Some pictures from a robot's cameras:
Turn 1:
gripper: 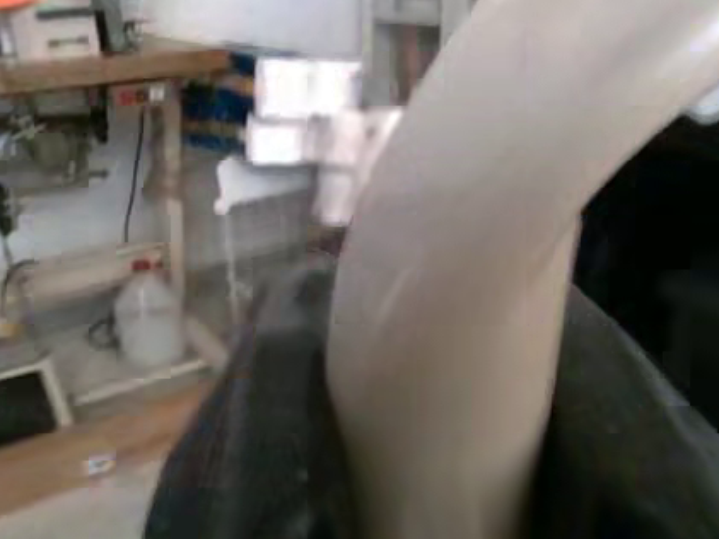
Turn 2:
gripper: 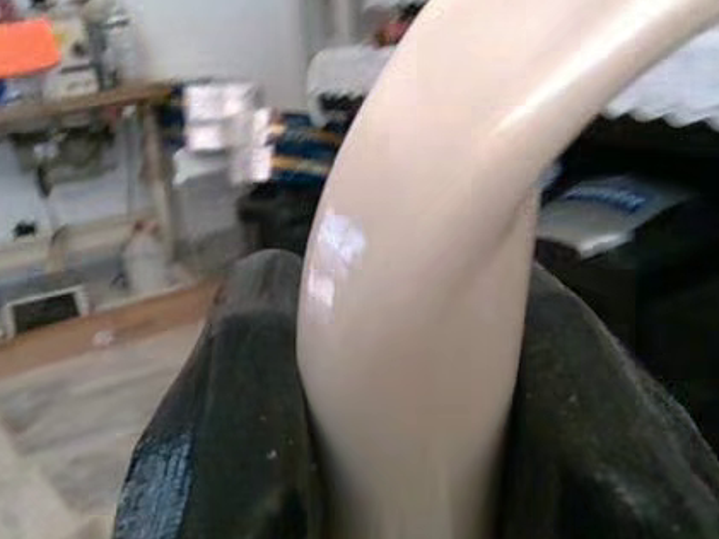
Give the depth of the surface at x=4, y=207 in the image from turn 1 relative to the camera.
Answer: 102.5cm
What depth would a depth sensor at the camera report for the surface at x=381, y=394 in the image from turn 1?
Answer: 6.1cm
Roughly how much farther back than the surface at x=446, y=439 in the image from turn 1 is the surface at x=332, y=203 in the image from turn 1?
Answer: 109.3cm
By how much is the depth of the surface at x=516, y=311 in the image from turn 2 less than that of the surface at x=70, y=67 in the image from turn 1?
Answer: 95.8cm
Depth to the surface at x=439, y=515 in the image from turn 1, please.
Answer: 6.5cm
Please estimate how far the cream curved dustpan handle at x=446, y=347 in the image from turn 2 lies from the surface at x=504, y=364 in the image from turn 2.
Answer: 0.7cm
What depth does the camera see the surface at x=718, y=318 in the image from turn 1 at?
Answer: 86.3cm
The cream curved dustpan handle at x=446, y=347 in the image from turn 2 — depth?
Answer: 5.9cm
